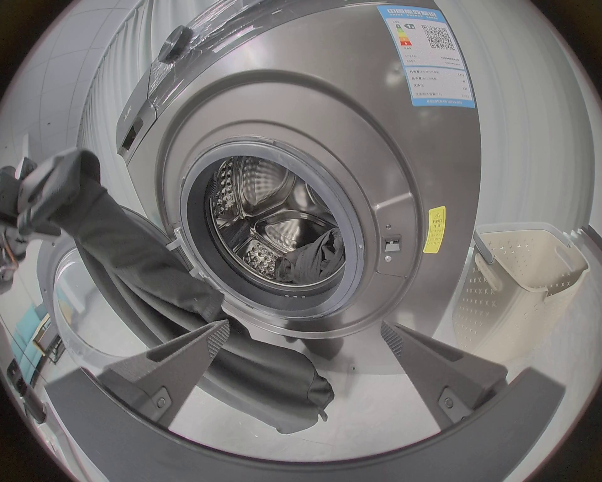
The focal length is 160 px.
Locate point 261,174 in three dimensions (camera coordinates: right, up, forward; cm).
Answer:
(-13.2, 21.6, 50.0)

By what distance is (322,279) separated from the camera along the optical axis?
349mm

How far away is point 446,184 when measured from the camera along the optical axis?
0.120 m

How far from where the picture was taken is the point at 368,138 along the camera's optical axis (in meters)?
0.129

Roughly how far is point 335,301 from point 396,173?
0.201 meters

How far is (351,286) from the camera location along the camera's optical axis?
22.3 centimetres

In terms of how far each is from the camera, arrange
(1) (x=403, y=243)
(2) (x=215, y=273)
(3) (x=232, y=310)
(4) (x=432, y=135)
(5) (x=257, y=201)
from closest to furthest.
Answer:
(4) (x=432, y=135)
(1) (x=403, y=243)
(2) (x=215, y=273)
(3) (x=232, y=310)
(5) (x=257, y=201)

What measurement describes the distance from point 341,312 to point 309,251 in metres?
0.211

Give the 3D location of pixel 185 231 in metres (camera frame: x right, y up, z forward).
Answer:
(-0.231, 0.019, 0.279)

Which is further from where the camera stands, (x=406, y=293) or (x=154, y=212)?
(x=154, y=212)

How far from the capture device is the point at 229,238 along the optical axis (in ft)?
1.555

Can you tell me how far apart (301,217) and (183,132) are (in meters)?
0.393

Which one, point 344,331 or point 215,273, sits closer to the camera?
point 344,331

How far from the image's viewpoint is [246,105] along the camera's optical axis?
0.141 metres

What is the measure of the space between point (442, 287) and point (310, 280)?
0.308 m

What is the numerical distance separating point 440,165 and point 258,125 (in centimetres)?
18.8

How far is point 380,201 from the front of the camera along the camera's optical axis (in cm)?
15.8

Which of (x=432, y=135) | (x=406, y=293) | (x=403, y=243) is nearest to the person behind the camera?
(x=432, y=135)

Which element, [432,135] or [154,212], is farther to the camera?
[154,212]

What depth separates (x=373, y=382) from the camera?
365 mm

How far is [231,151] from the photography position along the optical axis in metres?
0.170

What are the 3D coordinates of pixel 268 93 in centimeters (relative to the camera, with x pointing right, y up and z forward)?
(-3.4, 14.9, 12.9)

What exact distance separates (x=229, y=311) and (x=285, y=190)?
14.77 inches
